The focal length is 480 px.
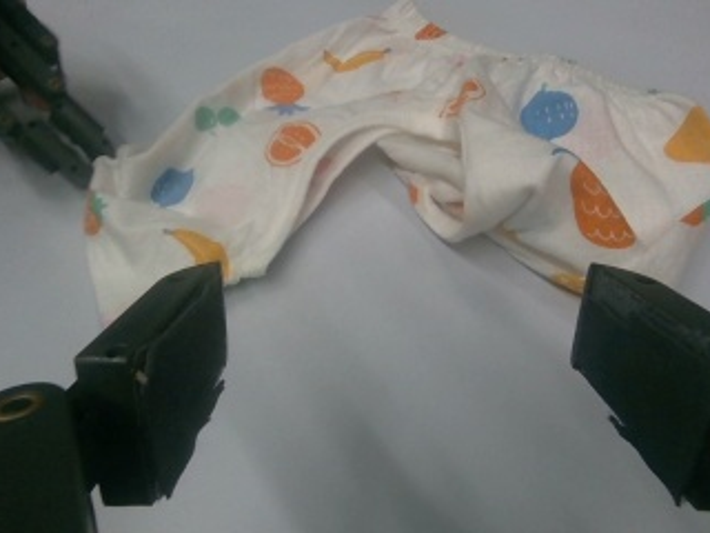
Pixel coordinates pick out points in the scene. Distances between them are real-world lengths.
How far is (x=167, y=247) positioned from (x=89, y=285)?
1.63 inches

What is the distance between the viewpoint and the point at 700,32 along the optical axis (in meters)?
0.289

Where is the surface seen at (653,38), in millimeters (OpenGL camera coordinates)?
(180, 137, -289)

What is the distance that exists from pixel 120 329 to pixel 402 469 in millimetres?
117

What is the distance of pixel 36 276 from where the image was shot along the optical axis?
0.223 metres

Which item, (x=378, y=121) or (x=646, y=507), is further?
(x=378, y=121)

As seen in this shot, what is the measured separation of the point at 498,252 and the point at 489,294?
0.073 ft

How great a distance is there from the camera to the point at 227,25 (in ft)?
1.146

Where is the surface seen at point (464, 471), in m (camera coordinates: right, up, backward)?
(0.035, -0.066, -0.155)

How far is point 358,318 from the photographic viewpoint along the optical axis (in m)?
0.193

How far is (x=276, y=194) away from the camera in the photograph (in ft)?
0.766

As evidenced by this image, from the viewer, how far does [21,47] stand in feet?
0.779

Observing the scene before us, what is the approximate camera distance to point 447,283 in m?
0.199

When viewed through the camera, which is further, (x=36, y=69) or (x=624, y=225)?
(x=36, y=69)

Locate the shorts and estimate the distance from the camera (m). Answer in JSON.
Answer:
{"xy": [416, 145], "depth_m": 0.215}

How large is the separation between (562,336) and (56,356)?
0.658 feet

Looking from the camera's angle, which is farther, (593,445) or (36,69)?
(36,69)

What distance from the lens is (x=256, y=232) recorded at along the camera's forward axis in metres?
0.224
